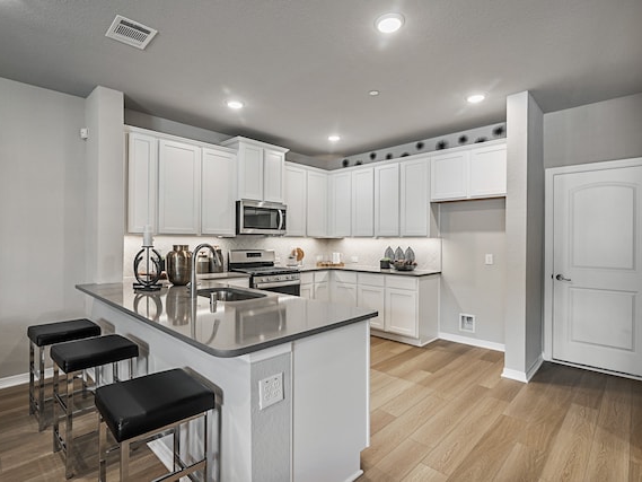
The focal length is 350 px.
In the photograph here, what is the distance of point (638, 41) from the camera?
2528mm

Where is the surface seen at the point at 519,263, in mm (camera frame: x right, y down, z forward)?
(1880, 214, 3414)

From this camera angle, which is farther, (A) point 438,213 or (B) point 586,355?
(A) point 438,213

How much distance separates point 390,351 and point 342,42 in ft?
10.9

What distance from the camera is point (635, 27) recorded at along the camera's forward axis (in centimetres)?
237

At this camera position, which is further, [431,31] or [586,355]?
[586,355]

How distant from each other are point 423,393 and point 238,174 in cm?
315

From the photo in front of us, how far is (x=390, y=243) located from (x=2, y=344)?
454cm

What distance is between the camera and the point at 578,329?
375cm

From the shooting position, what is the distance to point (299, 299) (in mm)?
2340

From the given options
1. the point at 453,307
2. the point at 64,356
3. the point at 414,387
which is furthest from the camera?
the point at 453,307

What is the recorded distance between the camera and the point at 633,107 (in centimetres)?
344

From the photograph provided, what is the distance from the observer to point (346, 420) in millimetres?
1919

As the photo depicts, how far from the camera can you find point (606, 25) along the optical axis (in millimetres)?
2324

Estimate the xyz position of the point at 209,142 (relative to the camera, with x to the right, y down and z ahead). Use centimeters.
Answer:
(-145, -127, 451)

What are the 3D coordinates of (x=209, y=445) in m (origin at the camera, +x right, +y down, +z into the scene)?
(-0.55, 1.01, 1.72)

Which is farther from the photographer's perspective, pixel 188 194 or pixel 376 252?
pixel 376 252

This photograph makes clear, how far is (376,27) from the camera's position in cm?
230

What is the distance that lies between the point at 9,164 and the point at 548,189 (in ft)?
17.3

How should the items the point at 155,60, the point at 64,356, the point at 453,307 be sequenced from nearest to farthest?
the point at 64,356 → the point at 155,60 → the point at 453,307

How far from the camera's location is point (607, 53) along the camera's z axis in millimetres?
2675

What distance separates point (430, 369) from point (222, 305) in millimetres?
2479

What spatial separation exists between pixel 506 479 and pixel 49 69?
435 cm
